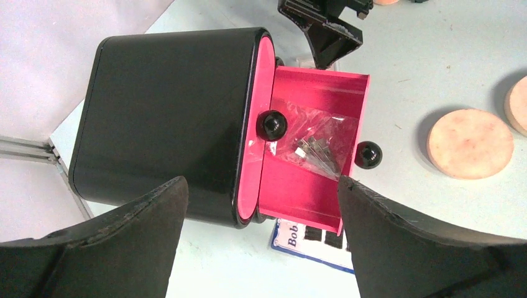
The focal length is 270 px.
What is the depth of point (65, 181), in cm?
56.4
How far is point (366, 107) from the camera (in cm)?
38.4
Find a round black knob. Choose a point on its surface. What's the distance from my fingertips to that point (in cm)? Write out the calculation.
Where the fingertips would meet: at (262, 181), depth: about 14.9 cm
Round black knob: at (368, 158), depth: about 27.8 cm
Ahead = object depth - fingertip depth = 27.8 - 14.9 = 12.9 cm
Right of the fingertips: about 11.0 cm
Down from the fingertips: about -0.9 cm
Total distance = sqrt(ahead^2 + right^2 + down^2) = sqrt(12.9^2 + 11.0^2 + (-0.9)^2) = 17.0 cm
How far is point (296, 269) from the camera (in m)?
0.373
